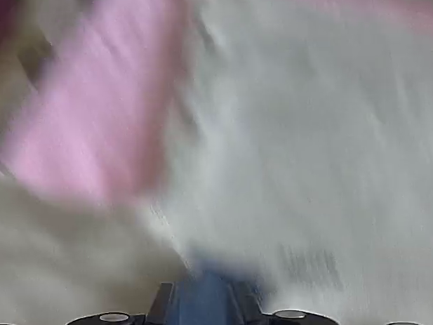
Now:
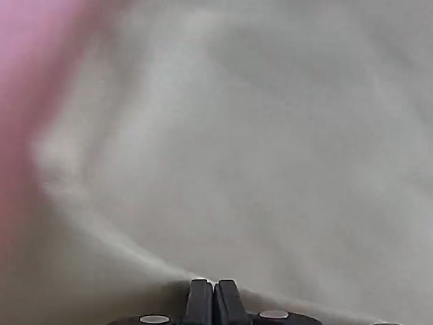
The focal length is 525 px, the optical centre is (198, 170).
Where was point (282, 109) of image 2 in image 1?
[299, 145]
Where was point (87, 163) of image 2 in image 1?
[184, 191]
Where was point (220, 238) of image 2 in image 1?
[272, 225]
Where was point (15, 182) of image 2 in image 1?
[140, 208]
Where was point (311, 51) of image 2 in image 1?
[315, 103]
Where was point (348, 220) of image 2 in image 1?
[352, 208]
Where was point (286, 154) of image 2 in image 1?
[306, 173]
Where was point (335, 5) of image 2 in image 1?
[328, 66]
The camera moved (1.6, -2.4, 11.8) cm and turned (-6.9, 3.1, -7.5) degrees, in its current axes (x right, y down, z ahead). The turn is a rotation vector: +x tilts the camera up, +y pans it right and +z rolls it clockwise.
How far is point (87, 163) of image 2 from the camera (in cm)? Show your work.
Same point in image 1: (184, 191)
Lens distortion: small
Without the rotation = (184, 191) rotated by (6.9, -3.1, 7.5) degrees = (157, 124)
Shift in x = 157 − 87 = 70 px
Pixels from centre = 157 − 198 = -41 px
Depth = (focal length × move right − pixels from centre × move ahead) ÷ shift = (525 × 1.6 − (-41) × 11.8) ÷ 70 = (840 − (-483.8)) ÷ 70 = 1323.8 ÷ 70 = 18.9 cm
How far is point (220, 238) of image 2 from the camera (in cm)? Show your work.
Same point in image 1: (272, 225)
Lens distortion: small
Without the rotation = (272, 225) rotated by (6.9, -3.1, 7.5) degrees = (239, 169)
Shift in y = 169 − 238 = -69 px
Pixels from centre = 169 − 170 = -1 px
Depth = (focal length × move down − pixels from centre × move ahead) ÷ shift = (525 × (-2.4) − (-1) × 11.8) ÷ (-69) = (-1260 − (-11.8)) ÷ (-69) = -1248.2 ÷ (-69) = 18.1 cm
